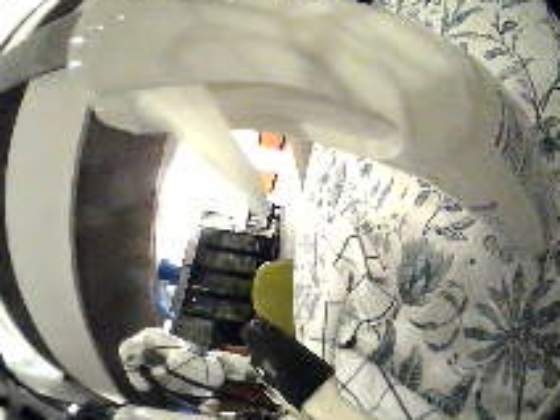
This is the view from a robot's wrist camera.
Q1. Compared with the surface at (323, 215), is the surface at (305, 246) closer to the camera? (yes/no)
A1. no

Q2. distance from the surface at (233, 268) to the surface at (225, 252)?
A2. about 38.9 centimetres

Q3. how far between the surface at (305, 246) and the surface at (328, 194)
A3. about 19.5 centimetres

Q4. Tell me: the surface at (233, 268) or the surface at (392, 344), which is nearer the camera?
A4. the surface at (392, 344)

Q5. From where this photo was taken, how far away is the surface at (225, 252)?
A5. about 419.1 centimetres

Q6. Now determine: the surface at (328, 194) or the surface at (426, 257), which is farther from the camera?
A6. the surface at (328, 194)

